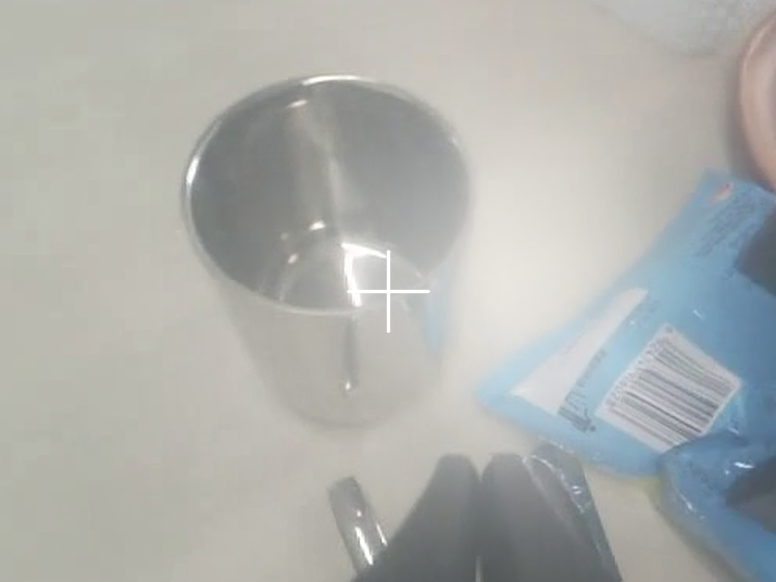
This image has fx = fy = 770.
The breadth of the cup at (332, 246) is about 0.062 m.
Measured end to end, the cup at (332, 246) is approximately 0.094 m.
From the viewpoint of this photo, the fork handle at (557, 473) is 0.228 m away.
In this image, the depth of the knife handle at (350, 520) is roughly 0.218 m.
